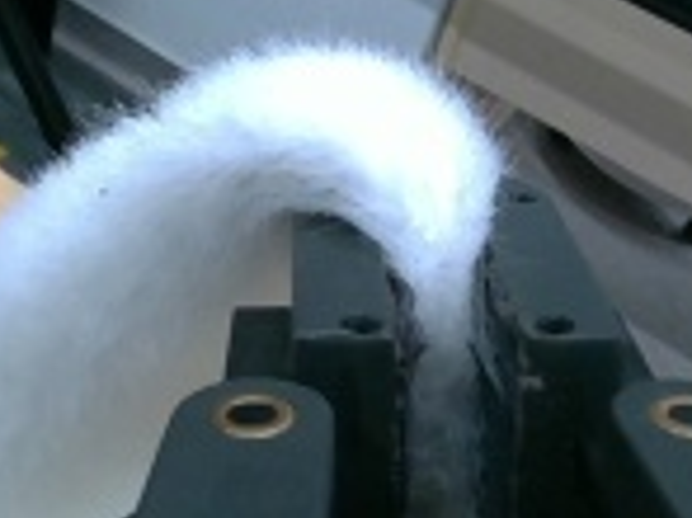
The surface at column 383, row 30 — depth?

1.55 m

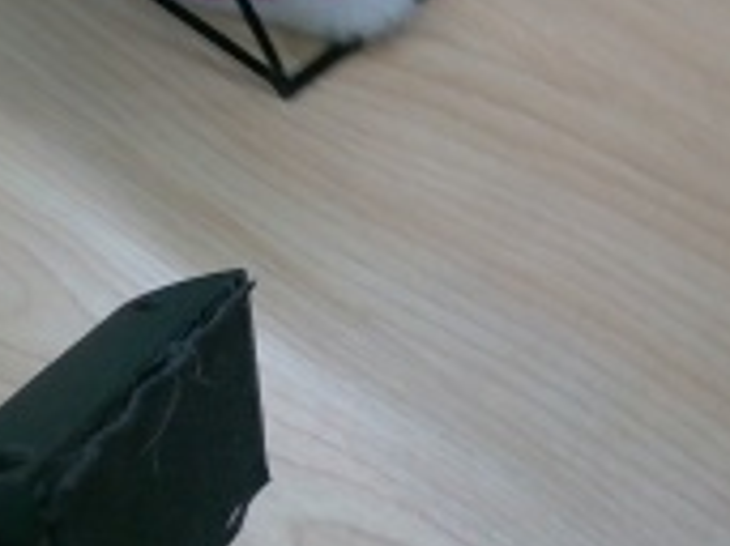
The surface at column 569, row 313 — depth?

0.21 m

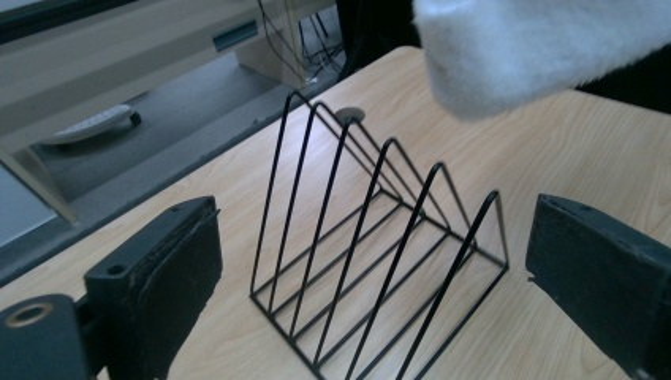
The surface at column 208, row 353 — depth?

0.30 m

